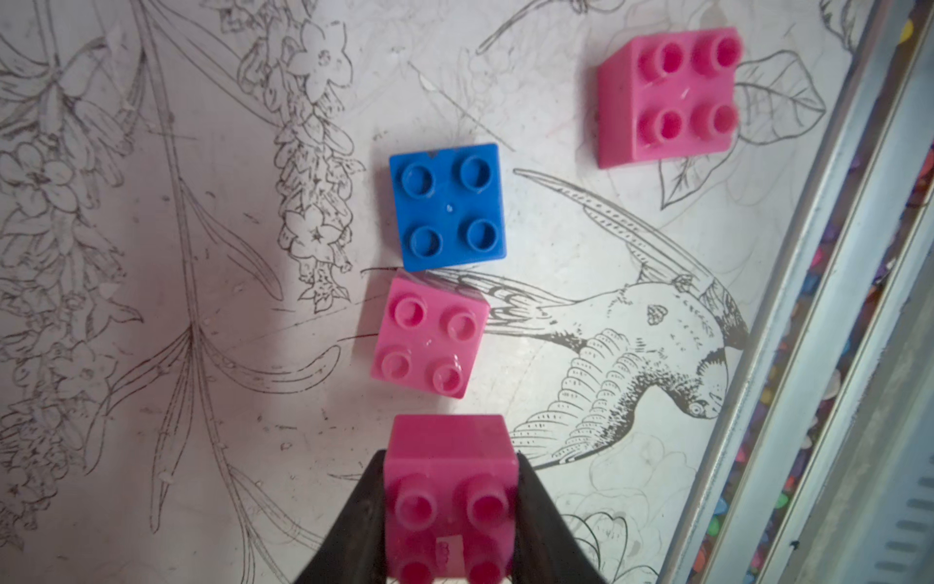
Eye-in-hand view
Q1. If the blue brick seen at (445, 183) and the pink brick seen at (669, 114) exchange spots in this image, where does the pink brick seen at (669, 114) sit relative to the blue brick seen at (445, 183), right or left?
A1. left

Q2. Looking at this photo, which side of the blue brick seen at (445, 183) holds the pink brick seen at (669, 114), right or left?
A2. right

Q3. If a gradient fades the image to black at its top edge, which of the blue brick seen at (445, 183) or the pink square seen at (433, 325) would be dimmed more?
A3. the blue brick

